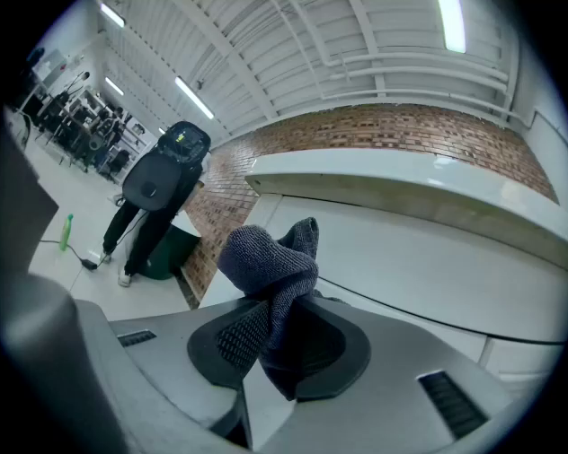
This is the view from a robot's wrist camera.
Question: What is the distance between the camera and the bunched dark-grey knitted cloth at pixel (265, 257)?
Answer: 0.085 m

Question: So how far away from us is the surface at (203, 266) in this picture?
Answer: 1.072 m

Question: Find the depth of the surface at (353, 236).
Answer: 0.155 m

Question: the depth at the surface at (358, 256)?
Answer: 0.143 m

